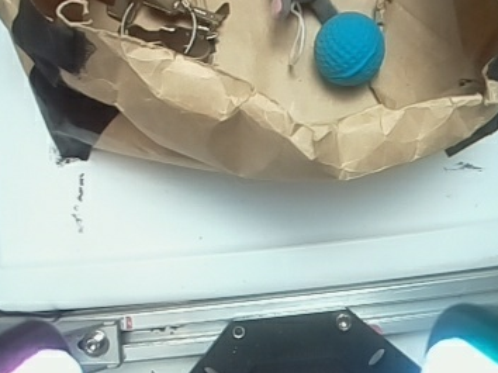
<question>Would the gripper, opening to 2.4 centimetres, be too small for the ball? (Y/N)</question>
<answer>Y.</answer>
<question>In image coordinates, is the white lid located right or left of the ball?</question>
<answer>Left.</answer>
<question>Assuming the white lid stays put, should the ball be carried down or up in the picture to reach it?</question>
<answer>Down.</answer>
